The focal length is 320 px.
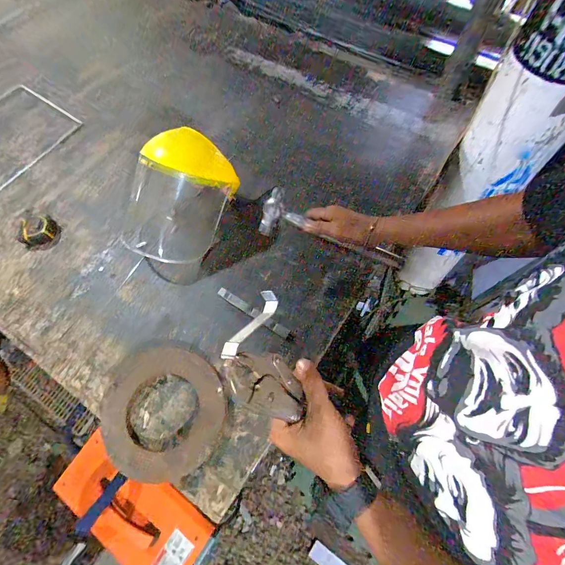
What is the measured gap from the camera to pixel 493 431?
27.0cm

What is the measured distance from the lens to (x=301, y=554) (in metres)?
1.186

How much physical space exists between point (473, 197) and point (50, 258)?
1.154m

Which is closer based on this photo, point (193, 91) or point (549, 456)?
point (549, 456)

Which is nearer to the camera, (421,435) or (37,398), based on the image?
(421,435)

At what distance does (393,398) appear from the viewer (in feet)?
1.413

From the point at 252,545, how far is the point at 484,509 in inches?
50.58

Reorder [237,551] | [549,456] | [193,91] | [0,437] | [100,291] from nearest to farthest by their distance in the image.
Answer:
[549,456]
[100,291]
[193,91]
[237,551]
[0,437]

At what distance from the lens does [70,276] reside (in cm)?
76.3

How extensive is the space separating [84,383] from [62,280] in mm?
264

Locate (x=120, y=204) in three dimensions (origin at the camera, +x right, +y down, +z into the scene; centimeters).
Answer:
(-41.7, -20.1, 81.2)

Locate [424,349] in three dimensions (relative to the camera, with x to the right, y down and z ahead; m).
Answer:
(0.197, 0.093, 0.438)

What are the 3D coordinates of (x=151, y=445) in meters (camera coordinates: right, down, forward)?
(-0.253, 0.317, 0.610)

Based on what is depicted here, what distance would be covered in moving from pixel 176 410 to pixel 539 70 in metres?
1.001

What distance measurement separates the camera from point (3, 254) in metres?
0.784

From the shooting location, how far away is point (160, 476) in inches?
22.91

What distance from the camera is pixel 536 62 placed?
24.64 inches

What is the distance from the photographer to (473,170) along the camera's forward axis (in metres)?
0.863

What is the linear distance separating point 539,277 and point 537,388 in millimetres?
126

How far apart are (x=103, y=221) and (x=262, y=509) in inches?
46.92

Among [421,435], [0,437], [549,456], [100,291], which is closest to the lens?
[549,456]

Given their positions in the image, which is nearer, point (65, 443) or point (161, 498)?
point (161, 498)

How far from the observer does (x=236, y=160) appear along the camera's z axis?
3.619 feet
